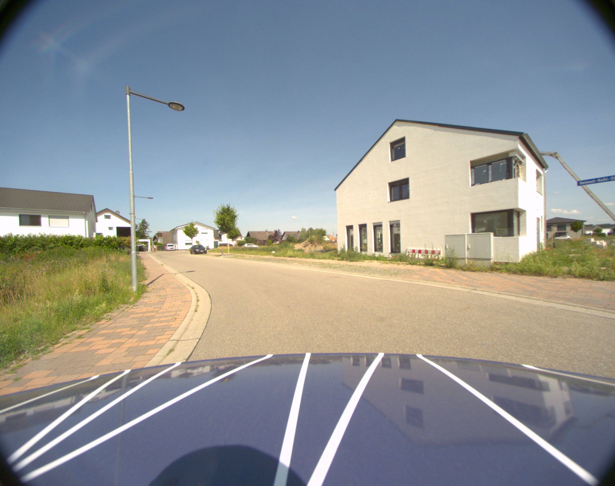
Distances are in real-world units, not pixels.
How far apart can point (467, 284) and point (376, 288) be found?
279 centimetres

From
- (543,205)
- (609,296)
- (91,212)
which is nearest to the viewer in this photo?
(609,296)

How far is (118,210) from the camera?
51885 mm

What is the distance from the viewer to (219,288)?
26.2 feet

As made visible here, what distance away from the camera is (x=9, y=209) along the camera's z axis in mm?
23506

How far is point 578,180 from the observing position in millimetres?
11706

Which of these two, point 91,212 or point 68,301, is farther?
point 91,212

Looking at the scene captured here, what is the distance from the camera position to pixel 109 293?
5.87 metres

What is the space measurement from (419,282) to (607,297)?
3909 millimetres

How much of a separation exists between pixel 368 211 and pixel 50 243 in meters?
25.6

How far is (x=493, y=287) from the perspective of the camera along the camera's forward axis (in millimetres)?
6398

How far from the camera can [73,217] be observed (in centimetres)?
2692

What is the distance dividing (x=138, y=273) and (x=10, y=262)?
13.0 meters

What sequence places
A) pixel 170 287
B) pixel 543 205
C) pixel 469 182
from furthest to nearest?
pixel 543 205 → pixel 469 182 → pixel 170 287

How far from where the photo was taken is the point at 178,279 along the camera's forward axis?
34.7 ft

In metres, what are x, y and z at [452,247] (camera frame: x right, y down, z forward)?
(5.89, 0.07, 8.88)

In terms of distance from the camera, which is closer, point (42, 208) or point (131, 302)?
point (131, 302)

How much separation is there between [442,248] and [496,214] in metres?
4.79

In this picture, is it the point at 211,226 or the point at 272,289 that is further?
the point at 211,226

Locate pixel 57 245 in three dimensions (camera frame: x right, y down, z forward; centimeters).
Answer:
(-2079, -1, 1787)

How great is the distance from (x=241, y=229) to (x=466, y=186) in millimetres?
48905

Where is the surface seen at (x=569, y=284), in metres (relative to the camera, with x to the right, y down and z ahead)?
(7.52, 1.12, 6.23)

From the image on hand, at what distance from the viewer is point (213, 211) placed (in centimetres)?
2348
